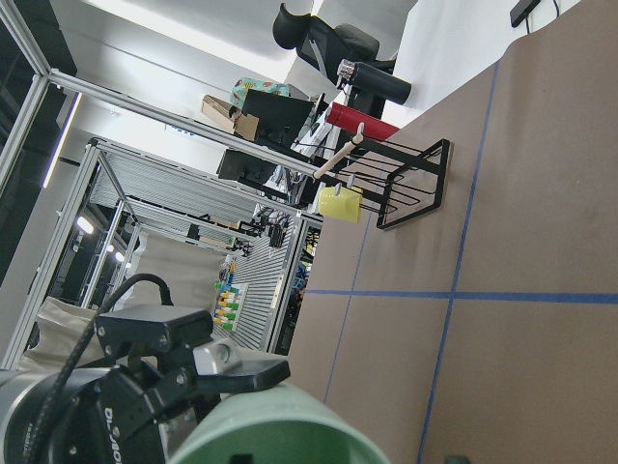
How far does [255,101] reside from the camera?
214.6cm

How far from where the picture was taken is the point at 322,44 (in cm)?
281.6

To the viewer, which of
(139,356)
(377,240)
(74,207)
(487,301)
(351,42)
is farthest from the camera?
(351,42)

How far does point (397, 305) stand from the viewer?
0.811m

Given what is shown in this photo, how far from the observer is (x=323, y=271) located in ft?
4.263

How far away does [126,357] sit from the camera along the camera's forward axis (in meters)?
0.299

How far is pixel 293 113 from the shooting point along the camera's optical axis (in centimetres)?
219.9

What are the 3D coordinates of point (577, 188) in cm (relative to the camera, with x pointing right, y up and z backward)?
(29.9, 4.7, -49.5)

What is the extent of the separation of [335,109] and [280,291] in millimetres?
962

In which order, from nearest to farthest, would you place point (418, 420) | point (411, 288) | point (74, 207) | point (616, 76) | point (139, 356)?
point (139, 356), point (616, 76), point (418, 420), point (411, 288), point (74, 207)

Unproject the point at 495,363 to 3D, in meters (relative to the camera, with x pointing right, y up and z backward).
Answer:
(0.224, -0.160, -0.534)

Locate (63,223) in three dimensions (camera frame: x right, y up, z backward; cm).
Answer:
(-99.8, 2.7, -180.6)

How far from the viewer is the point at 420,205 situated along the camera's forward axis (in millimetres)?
836

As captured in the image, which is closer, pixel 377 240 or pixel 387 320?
pixel 387 320

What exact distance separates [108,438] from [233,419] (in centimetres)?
14.9

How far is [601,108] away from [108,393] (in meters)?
0.559

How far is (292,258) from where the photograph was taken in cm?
199.7

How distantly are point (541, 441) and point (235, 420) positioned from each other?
38.9 centimetres

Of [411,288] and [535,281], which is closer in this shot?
[535,281]

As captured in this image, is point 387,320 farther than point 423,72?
No

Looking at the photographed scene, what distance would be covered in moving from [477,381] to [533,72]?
0.433 m

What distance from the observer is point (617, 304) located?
0.409 meters

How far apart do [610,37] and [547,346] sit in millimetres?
363
